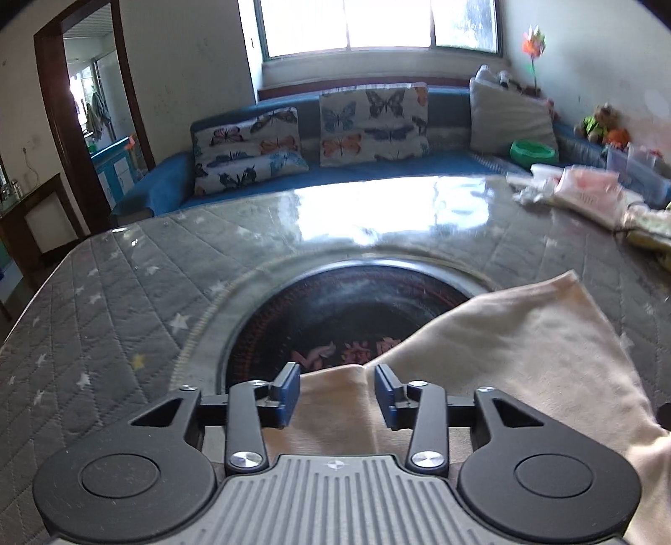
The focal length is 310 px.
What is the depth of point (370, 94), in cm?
142.7
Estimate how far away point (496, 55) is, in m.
1.84
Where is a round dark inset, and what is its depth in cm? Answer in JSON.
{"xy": [346, 315], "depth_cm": 27.7}
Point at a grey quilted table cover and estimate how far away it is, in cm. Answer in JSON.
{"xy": [96, 347], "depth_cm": 26.9}
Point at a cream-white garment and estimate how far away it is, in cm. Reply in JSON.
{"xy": [541, 343], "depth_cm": 21.3}
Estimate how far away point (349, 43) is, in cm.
191.5
